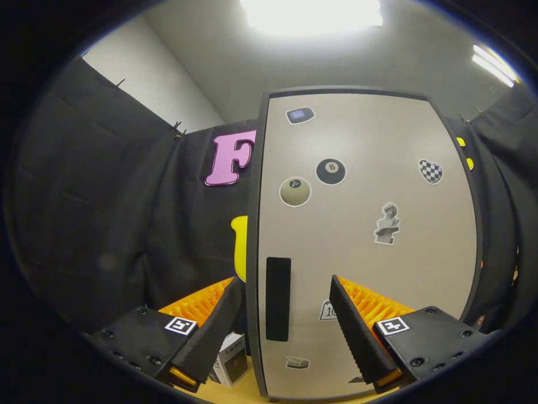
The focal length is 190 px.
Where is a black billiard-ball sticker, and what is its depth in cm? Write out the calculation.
Location: (330, 172)
Opposite edges: (316, 171), (345, 171)
Size in pixels = 345 − 316 = 29 px
Physical size ≈ 3.7 cm
Distance from the camera = focal length × physical size ÷ size in pixels = 190 × 3.7 ÷ 29 = 24.2 cm
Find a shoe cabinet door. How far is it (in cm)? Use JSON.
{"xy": [366, 242], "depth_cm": 20.1}
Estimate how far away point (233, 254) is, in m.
0.633
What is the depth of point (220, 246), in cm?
65.5
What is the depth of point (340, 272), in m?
0.196
